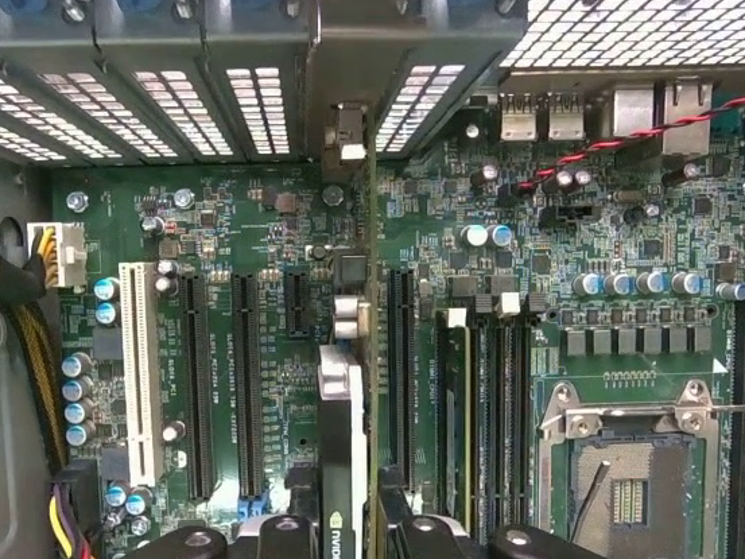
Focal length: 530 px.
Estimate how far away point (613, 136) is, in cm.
18.6
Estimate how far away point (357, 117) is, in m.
0.141
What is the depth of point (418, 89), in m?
0.131
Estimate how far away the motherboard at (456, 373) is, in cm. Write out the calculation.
True size ≈ 27.5 cm
Endpoints: (65, 386), (738, 365)
Apparent size = sqrt((738 - 65)^2 + (386 - 365)^2) = 673 px
Distance = focal length * true size / apparent size = 530 * 27.5 / 673 = 21.7 cm
